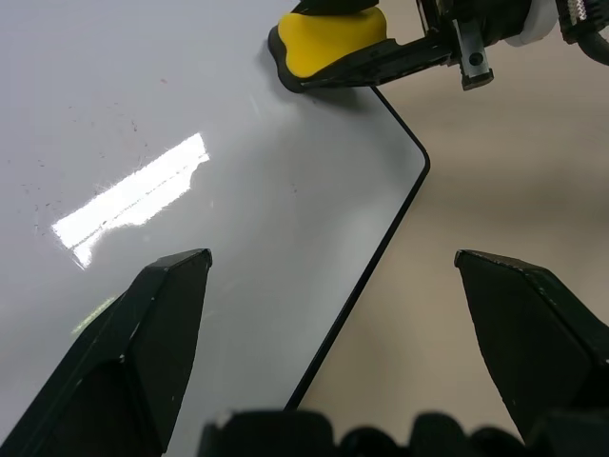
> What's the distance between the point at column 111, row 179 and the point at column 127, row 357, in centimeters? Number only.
10.9
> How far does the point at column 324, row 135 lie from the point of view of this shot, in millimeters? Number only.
210
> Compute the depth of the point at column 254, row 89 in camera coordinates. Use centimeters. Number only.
19.8
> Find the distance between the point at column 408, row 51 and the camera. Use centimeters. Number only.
18.5
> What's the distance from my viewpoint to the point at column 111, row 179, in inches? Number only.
5.8
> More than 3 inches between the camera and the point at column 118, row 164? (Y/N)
Y
